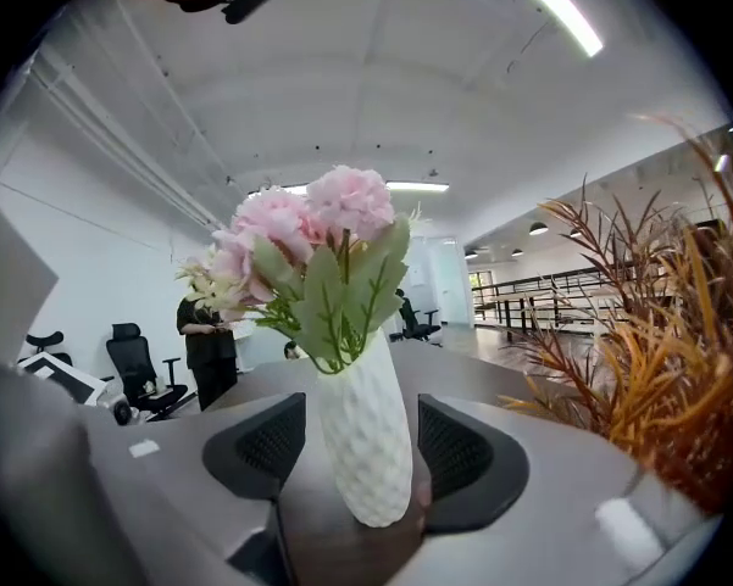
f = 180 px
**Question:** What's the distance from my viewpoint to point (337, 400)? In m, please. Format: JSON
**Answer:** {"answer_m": 0.13}

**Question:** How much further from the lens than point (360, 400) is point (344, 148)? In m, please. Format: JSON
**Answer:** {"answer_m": 2.52}

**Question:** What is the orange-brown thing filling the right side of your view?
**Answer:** a spiky, leafy plant

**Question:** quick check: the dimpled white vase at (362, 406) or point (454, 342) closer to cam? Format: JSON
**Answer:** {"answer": "dimpled white vase at (362, 406)"}

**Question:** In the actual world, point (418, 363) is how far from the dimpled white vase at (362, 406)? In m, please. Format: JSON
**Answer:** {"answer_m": 0.54}

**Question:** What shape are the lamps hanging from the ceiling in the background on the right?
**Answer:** dome-shaped

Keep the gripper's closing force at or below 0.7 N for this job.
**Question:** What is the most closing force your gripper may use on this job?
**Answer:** Your gripper may use at most 0.7 N of closing force.

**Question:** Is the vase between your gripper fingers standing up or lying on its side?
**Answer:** It is standing up, with a slight tilt.

